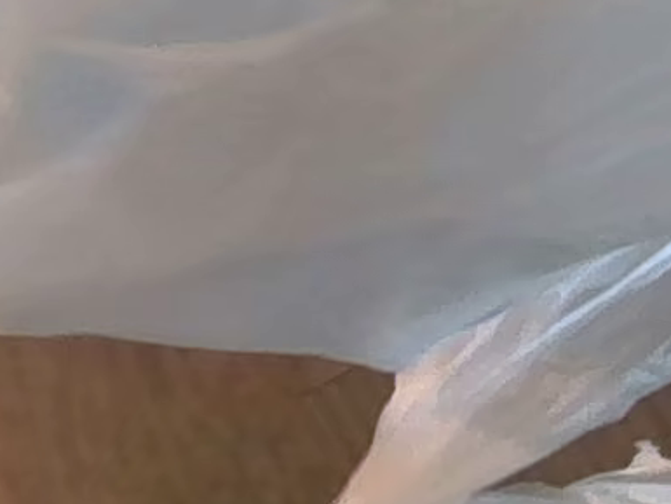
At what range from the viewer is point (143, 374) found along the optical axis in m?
0.464

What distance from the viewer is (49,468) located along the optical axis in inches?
18.60

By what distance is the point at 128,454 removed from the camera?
1.537 ft

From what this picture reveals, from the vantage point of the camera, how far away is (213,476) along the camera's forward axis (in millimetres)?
466
